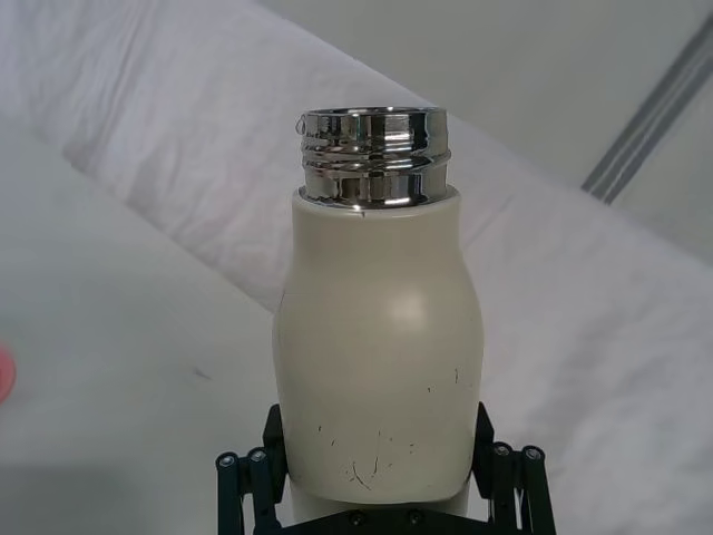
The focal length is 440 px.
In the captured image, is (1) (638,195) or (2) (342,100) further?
(1) (638,195)

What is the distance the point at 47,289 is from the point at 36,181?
225mm

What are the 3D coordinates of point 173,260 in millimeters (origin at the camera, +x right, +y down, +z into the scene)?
(-228, -17, 532)

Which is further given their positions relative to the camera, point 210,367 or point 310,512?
point 210,367

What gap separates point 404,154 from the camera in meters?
0.111

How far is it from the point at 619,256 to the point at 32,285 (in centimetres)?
57.4

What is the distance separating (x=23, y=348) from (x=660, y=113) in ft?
2.659

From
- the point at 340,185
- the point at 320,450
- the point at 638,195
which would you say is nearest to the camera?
the point at 340,185

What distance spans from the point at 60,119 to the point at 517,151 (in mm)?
719

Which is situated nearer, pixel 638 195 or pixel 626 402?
pixel 626 402

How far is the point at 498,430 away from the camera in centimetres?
54.1

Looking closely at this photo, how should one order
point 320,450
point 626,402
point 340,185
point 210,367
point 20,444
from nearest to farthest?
point 340,185 → point 320,450 → point 20,444 → point 210,367 → point 626,402

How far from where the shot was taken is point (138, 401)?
329 mm

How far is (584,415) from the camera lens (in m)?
0.510

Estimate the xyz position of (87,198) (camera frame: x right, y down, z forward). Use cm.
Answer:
(-34.5, -9.6, 55.0)

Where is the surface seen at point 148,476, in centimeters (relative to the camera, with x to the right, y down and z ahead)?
(-13.8, 13.2, 28.3)

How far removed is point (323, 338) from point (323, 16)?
2.654ft

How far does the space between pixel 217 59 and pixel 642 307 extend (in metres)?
0.601

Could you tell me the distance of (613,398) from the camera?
1.635 ft

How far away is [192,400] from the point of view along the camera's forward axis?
35.7 centimetres

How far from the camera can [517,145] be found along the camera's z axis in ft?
2.336

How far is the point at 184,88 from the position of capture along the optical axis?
0.600 meters

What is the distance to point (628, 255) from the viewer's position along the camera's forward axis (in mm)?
472
